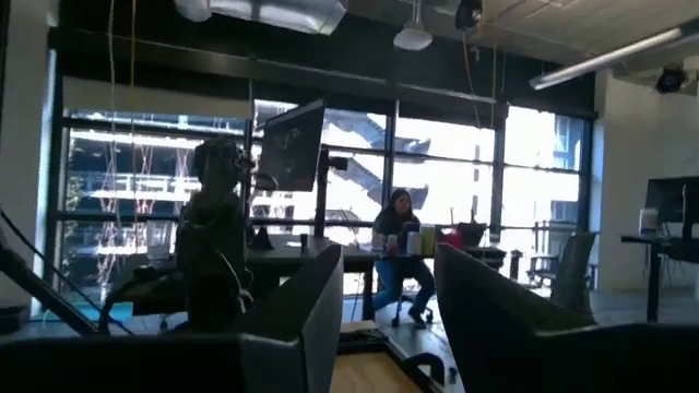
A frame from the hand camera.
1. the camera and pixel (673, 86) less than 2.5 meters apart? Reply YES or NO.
NO
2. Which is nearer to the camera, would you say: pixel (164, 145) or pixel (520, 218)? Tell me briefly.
Pixel (164, 145) is closest.
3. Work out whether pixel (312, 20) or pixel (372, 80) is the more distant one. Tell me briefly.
Pixel (372, 80) is deeper.
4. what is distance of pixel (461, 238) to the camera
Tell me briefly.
Pixel (461, 238) sits about 3.12 meters away.
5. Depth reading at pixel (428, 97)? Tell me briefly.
3.70 meters.
